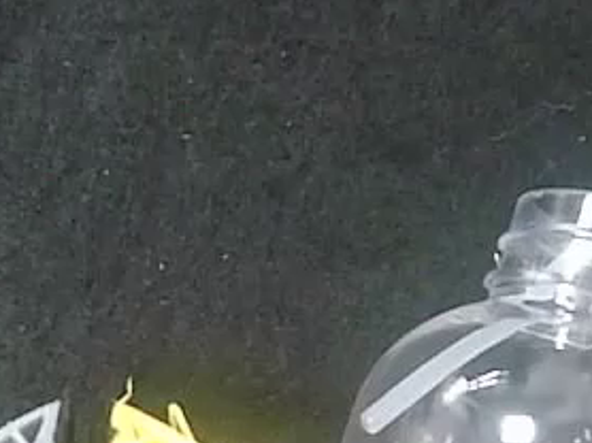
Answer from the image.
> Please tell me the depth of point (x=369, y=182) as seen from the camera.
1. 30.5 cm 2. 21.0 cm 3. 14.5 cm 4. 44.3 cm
3
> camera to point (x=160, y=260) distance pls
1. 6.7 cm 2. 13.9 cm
2
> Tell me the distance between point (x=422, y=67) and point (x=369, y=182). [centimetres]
1.9 cm
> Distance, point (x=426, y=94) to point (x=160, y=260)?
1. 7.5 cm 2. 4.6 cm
2
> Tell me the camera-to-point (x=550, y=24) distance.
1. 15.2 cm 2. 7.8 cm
1
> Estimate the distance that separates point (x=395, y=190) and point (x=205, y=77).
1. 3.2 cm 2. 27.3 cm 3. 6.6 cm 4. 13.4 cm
1
